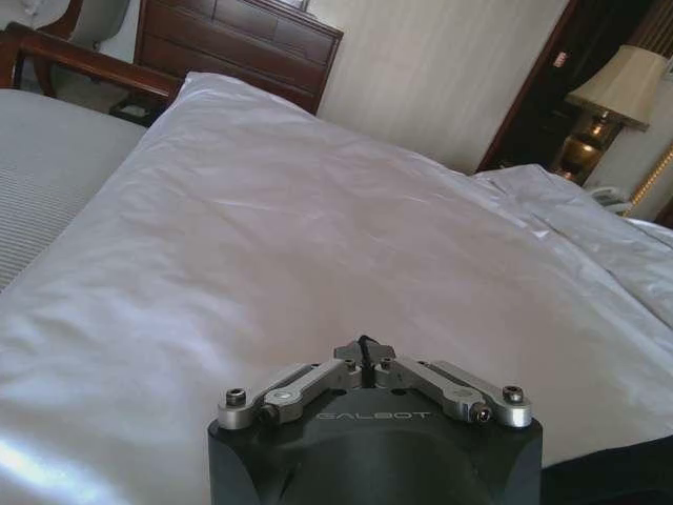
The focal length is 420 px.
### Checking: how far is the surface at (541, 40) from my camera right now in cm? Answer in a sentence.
The distance from the camera to the surface at (541, 40) is 310.5 centimetres.

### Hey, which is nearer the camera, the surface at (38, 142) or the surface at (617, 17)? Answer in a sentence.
Checking the surface at (38, 142) against the surface at (617, 17), the one with less depth is the surface at (38, 142).

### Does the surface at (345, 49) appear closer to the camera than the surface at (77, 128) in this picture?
No

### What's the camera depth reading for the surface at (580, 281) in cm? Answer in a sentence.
Measured from the camera, the surface at (580, 281) is 88.1 centimetres away.

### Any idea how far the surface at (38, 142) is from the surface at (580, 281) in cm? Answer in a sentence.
The surface at (580, 281) lies at a distance from the surface at (38, 142) of about 121.1 centimetres.

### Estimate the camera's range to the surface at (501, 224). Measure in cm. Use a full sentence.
The distance between the camera and the surface at (501, 224) comes out to 100.4 centimetres.

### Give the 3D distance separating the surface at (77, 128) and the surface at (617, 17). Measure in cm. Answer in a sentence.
From the surface at (77, 128) to the surface at (617, 17) it is 338.9 centimetres.

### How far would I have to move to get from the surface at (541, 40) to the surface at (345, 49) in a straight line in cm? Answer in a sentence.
The actual distance between the surface at (541, 40) and the surface at (345, 49) is close to 148.9 centimetres.

